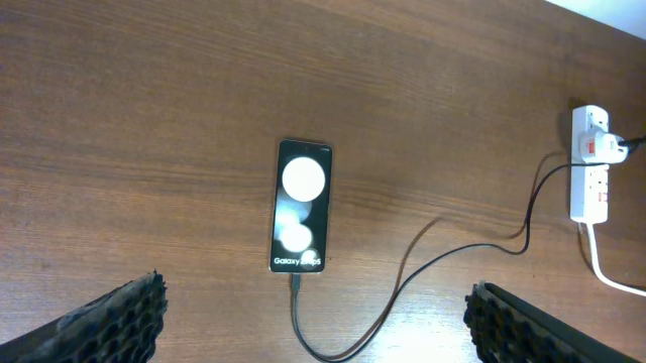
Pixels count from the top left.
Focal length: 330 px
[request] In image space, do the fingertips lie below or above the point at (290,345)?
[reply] above
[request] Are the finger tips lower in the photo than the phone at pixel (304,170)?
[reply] yes
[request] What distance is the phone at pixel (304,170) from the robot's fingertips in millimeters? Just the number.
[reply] 328
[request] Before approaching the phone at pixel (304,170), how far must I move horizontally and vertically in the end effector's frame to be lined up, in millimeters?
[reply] 25 left / 100 down
